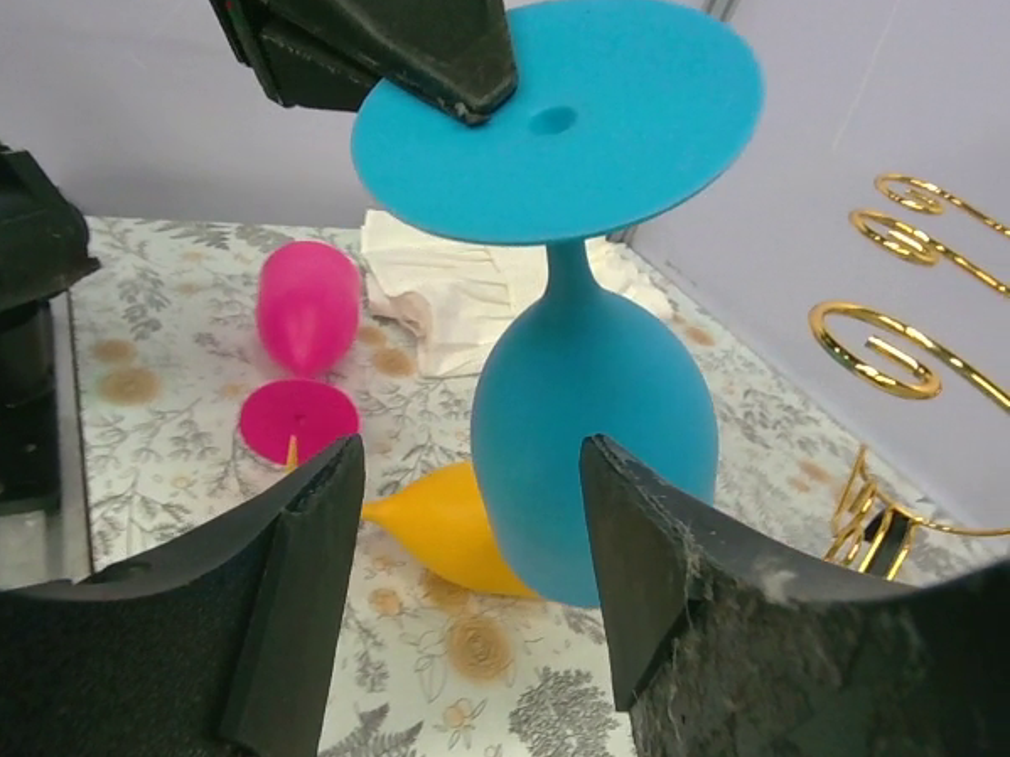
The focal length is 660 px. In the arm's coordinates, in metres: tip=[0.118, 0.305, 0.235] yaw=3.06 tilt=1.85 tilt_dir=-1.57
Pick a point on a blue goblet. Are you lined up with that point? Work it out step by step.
Blue goblet: at (633, 107)
Going straight down, the gripper lands at: (473, 448)
Gap right in the picture ≈ 0.007 m
Gap up in the picture ≈ 0.009 m
Picture right, in the arm's axes = (cos(yaw), sin(yaw)) = (cos(3.06), sin(3.06)) = (-0.997, 0.082)
Picture up, in the arm's axes = (-sin(yaw), cos(yaw)) = (-0.082, -0.997)
Move = gap right × picture right + gap up × picture up = 0.007 × (-0.997, 0.082) + 0.009 × (-0.082, -0.997) = (-0.008, -0.008) m
New position = tip + move = (0.118, 0.305) + (-0.008, -0.008) = (0.110, 0.297) m
Distance to move = √((-0.008)² + (-0.008)²) = 0.011 m
Lined up (within 0.02 m)? 0.011 < 0.02, so yes
